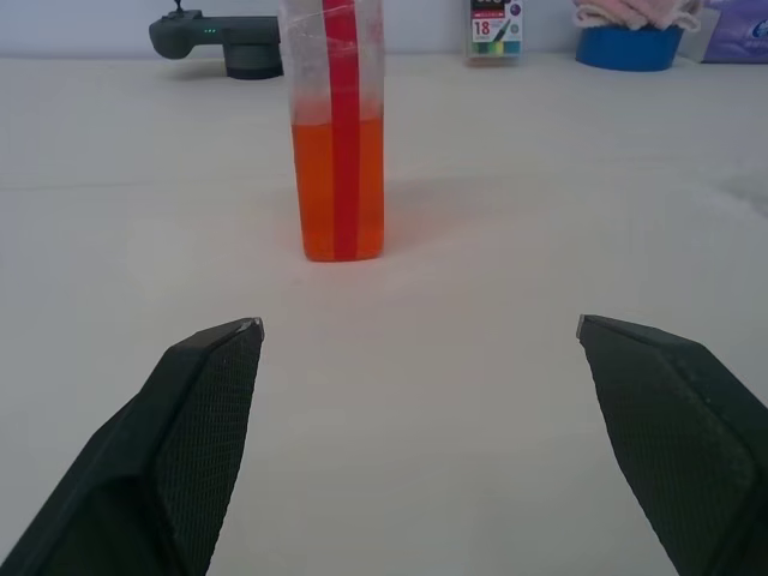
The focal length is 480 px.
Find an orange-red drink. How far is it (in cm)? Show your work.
Pixel: (340, 187)
Endpoints: (292, 131), (382, 128)
Size in pixels = √((382 - 292)² + (131 - 128)²) = 90 px
True size ≈ 3.9 cm
Distance from the camera = focal length × true size / size in pixels = 480 × 3.9 / 90 = 20.8 cm
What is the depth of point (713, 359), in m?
0.07
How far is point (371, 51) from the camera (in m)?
0.19
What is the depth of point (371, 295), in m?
0.22
